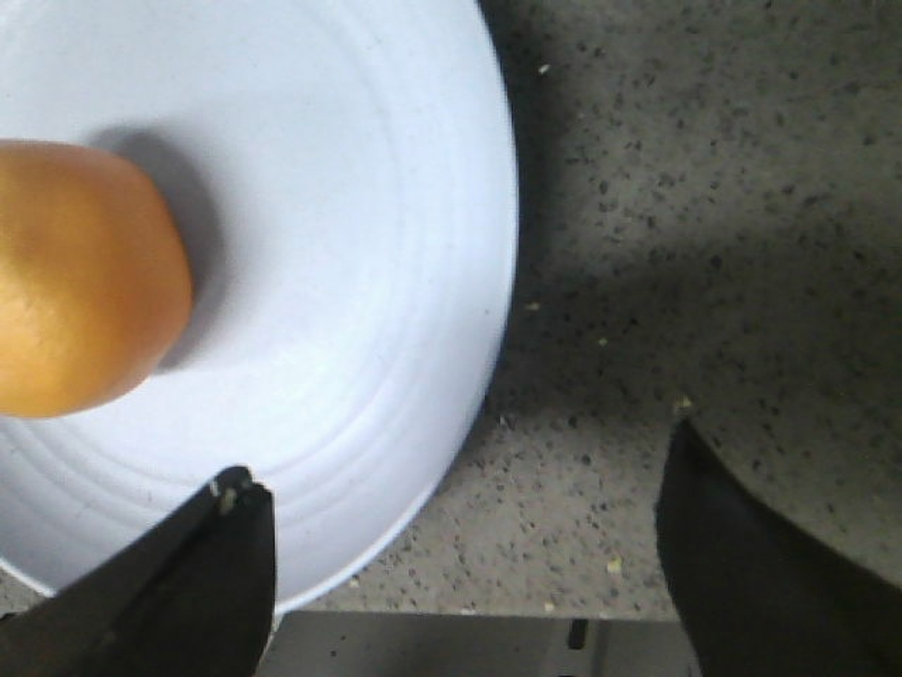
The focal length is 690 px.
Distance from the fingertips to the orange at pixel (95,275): 11.1 cm.
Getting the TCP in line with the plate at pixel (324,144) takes 3.8 cm to the left and 4.9 cm up.
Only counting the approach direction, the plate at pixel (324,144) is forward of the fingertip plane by 10.5 cm.
